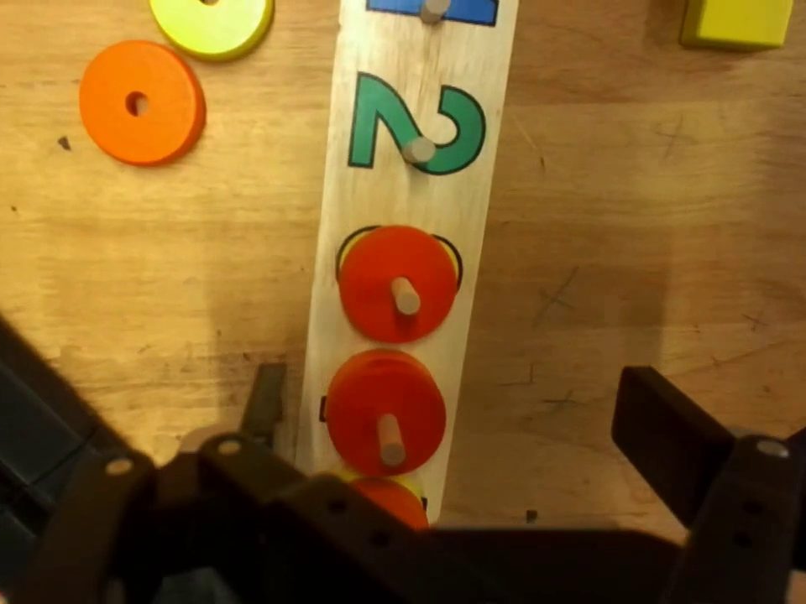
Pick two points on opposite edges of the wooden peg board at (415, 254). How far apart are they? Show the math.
Actual span: about 5.3 cm
Endpoints: (317, 242), (479, 263)
Apparent span = sqrt((479 - 317)^2 + (263 - 242)^2) = 163 px
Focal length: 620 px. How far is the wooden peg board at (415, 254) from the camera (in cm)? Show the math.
Depth = focal length * actual span / apparent span = 620 * 5.3 / 163 = 20.2 cm
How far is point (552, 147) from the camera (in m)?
0.204
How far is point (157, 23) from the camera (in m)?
0.184
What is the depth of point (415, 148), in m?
0.186
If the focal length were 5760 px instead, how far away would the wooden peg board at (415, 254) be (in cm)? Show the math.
Depth = focal length * actual span / apparent span = 5760 * 5.3 / 163 = 187.3 cm
